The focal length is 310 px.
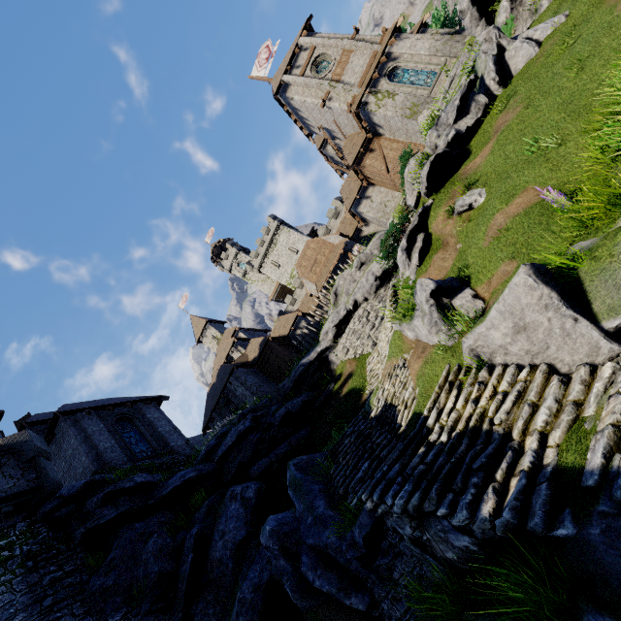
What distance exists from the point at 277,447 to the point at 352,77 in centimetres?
2815

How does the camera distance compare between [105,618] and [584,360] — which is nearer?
[584,360]

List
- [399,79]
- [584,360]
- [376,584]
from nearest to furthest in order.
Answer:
[584,360] < [376,584] < [399,79]

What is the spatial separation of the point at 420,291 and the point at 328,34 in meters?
29.4

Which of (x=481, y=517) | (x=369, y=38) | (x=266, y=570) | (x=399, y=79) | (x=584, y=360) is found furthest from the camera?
(x=369, y=38)

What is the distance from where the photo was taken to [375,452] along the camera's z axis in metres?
9.60

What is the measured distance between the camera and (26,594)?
10.9 meters

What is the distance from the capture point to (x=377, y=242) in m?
21.0

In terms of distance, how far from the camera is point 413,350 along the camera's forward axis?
35.3 feet

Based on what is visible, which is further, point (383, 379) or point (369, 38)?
point (369, 38)

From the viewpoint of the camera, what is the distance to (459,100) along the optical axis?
42.5 feet

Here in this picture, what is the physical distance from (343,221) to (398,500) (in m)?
32.8

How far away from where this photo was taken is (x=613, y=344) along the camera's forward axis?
474cm

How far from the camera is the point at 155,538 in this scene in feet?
43.1

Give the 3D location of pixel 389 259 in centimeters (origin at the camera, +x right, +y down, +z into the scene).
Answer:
(359, -231, 1409)

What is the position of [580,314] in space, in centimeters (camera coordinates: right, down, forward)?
(443, 7, 509)

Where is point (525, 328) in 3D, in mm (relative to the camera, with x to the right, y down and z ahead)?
(4048, 338, 5848)

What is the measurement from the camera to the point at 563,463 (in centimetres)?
430

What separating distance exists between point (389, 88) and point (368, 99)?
1.67 metres

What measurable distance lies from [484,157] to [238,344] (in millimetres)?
29998

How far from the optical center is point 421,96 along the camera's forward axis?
22.0m

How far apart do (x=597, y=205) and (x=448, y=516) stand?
559cm
